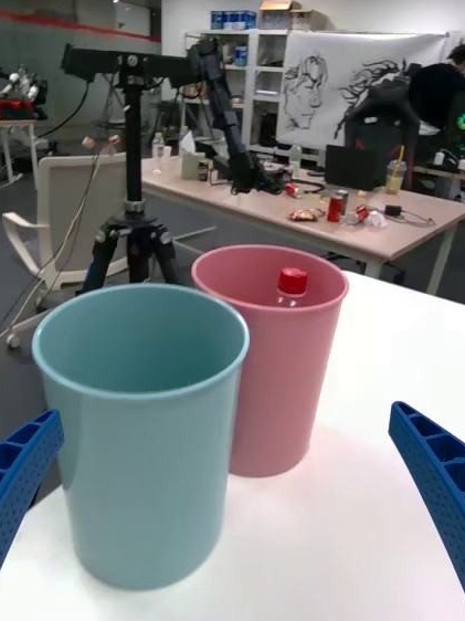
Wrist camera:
### Depth-wise, which is further back, point 249,617 or point 52,302? Answer in a sentence.
The farther one is point 52,302.

### Work out how far point 409,187 is from the camera's viewpoint. (Unit: feet) A rough figure will do. Answer in a sentence.
The depth is 9ft.

### How far does the camera sit from point 236,179, in feet? A rough figure will do. Answer in a sentence.
The depth is 3ft.

